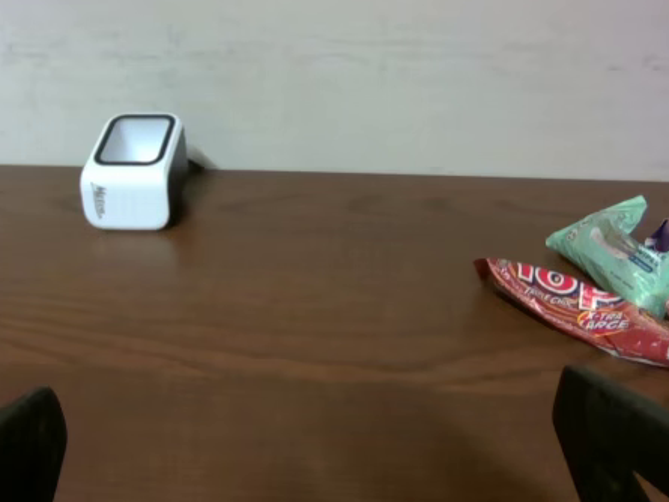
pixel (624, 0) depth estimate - 51 cm.
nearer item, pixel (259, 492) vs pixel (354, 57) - Pixel (259, 492).
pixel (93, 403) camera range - 30 cm.
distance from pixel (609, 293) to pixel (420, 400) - 18 cm.
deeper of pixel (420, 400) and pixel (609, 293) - Pixel (609, 293).
